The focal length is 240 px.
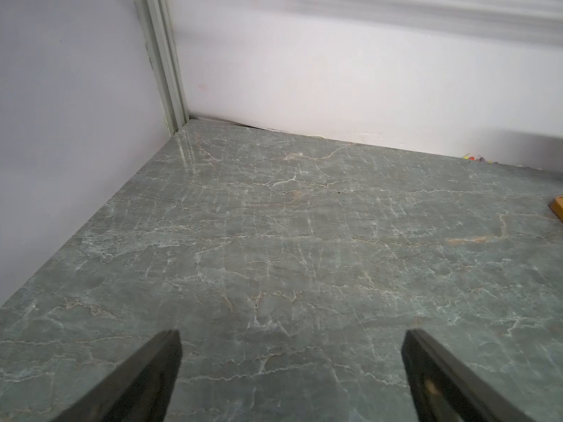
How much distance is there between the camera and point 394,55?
14.69 inches

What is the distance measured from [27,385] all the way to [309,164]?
1.136 ft

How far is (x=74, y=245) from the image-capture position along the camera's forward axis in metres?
0.246

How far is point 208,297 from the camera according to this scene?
0.702ft

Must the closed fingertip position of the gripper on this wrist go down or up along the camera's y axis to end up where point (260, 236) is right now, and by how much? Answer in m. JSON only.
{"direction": "up", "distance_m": 0.023}

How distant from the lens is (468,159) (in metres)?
0.399

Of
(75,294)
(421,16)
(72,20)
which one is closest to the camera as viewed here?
(75,294)

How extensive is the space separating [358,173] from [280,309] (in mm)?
230

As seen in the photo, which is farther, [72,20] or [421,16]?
[421,16]

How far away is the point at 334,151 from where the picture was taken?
1.304 ft

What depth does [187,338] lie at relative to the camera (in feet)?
0.623

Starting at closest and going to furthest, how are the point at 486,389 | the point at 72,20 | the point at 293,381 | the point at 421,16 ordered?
1. the point at 486,389
2. the point at 293,381
3. the point at 72,20
4. the point at 421,16

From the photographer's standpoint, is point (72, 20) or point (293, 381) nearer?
point (293, 381)

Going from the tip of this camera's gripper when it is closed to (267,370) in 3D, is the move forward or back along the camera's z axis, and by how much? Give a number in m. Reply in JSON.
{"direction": "forward", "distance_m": 0.082}

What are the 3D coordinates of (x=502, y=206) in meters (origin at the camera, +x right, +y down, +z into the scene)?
(0.303, -0.006, 0.317)

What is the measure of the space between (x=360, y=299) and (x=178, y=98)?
1.430ft

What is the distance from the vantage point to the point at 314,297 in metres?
0.218

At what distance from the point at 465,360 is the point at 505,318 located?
6.6cm

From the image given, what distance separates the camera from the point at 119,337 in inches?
7.45

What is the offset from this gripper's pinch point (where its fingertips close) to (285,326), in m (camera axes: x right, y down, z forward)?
(0.002, 0.041, 0.104)

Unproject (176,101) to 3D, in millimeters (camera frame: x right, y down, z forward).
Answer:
(-191, -186, 432)

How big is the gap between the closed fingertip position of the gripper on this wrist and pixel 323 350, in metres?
0.111

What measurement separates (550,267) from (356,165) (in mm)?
246

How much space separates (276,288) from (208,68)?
39.1 centimetres

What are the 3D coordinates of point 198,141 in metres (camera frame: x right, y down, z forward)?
(-0.137, -0.107, 0.395)

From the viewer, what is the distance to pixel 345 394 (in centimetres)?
16.9

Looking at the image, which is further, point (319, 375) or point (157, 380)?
point (319, 375)
